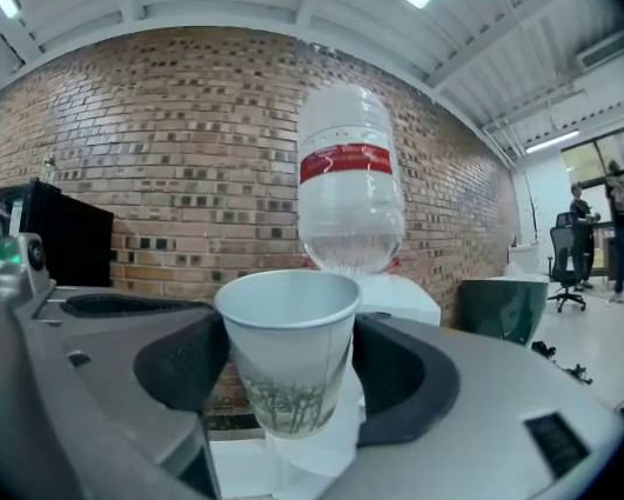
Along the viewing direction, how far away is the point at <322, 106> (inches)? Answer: Depth: 12.0 in.
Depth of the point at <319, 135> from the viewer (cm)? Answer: Around 30.5 cm.
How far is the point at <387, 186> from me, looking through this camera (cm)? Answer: The point at <387, 186> sits about 29.6 cm away.
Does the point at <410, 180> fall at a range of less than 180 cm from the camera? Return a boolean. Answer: true
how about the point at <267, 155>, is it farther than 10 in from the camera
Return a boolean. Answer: true
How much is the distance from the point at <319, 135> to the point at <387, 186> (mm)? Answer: It's about 164 mm.
